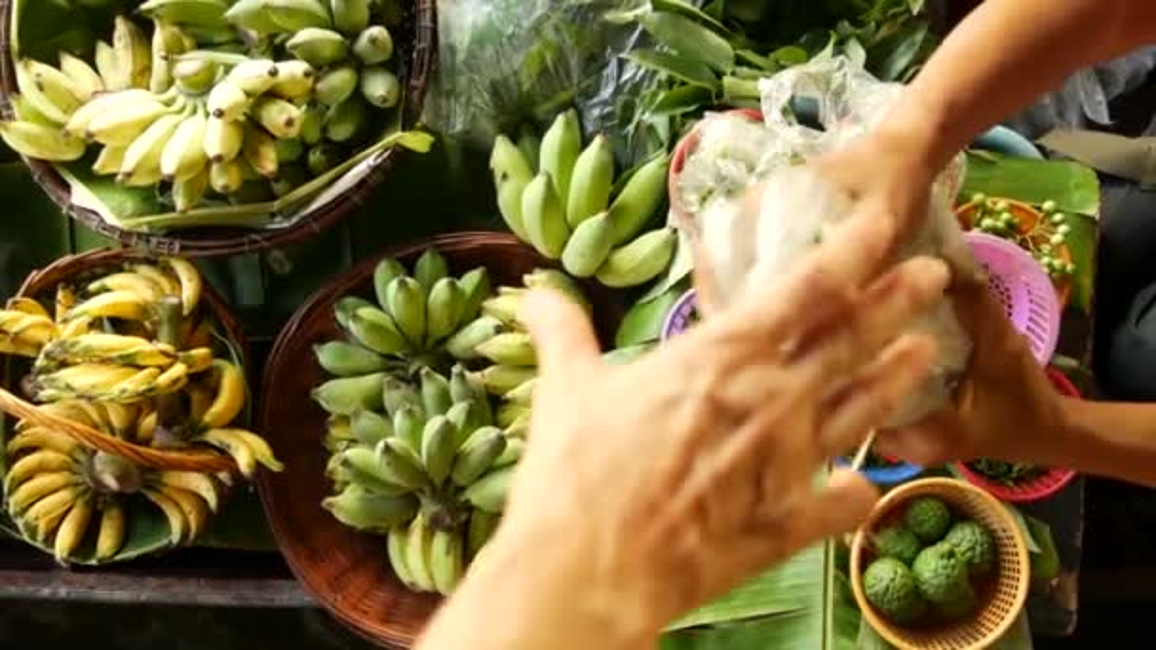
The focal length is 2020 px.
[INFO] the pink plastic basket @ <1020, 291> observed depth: 1.98 m
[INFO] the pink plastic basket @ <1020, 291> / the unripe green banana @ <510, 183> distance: 0.54 m
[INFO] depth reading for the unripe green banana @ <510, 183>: 2.13 m
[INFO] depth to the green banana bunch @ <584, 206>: 2.09 m
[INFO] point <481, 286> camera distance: 2.16 m
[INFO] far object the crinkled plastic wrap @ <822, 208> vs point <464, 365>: Point <464, 365>
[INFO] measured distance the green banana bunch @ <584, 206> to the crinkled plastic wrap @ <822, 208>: 0.60 m
